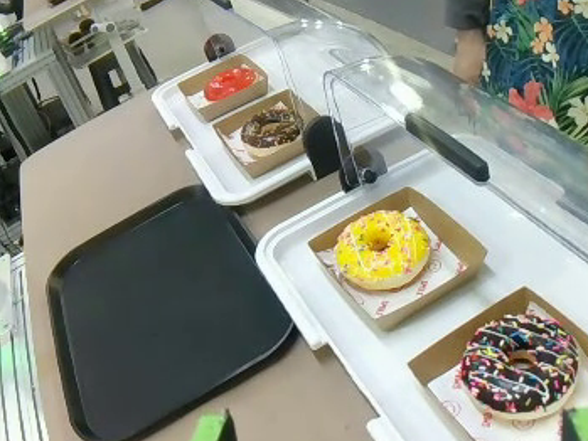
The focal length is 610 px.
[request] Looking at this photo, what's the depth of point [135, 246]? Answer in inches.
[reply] 30.3 inches.
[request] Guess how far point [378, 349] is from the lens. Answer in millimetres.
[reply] 520 millimetres.
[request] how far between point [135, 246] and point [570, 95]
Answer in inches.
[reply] 21.5 inches.
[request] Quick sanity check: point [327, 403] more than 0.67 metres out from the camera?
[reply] Nope.
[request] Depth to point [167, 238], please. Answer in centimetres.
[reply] 76.1 centimetres.
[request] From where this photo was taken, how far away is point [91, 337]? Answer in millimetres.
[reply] 668 millimetres.
